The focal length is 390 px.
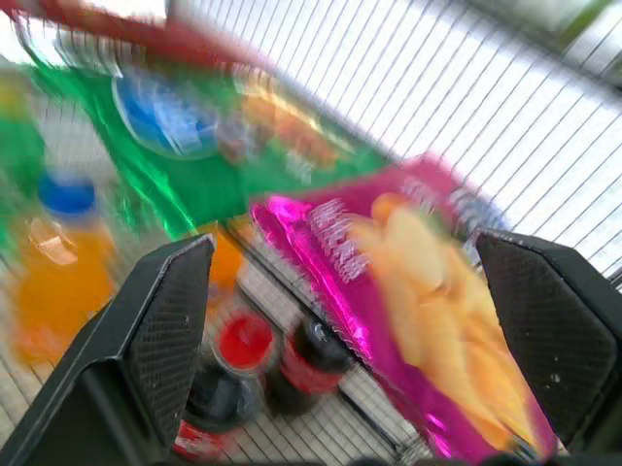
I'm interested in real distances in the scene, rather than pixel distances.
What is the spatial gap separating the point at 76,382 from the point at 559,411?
0.276ft

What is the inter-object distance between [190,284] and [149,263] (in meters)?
0.011

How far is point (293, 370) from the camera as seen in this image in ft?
1.030

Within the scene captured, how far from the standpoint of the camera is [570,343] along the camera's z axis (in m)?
0.068

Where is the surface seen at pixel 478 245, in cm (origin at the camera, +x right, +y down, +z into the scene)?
(4.9, 0.4, 10.7)

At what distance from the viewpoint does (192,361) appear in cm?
8.3

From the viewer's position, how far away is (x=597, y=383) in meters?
0.062

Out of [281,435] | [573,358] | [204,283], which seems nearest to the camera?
[573,358]

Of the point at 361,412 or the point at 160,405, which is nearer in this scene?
the point at 160,405

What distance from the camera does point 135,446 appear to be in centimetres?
6.5

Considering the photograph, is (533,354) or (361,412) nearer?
(533,354)

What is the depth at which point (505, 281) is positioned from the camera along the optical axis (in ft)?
0.299

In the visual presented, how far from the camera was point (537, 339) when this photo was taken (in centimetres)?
7.8

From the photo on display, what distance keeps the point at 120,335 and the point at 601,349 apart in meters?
0.078

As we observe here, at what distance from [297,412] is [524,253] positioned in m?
0.339

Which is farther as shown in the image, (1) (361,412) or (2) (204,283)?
(1) (361,412)

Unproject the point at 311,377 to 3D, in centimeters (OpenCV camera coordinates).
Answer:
(0.5, 11.7, 30.6)

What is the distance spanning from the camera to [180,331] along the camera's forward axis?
0.256 feet

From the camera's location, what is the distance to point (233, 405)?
0.755ft

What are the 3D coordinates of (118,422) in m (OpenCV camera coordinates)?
(-0.030, 0.031, 0.061)

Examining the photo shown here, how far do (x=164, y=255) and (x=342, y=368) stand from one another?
0.820ft

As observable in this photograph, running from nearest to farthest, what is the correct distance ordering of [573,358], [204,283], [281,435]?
[573,358], [204,283], [281,435]

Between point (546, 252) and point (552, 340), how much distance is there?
0.017 meters
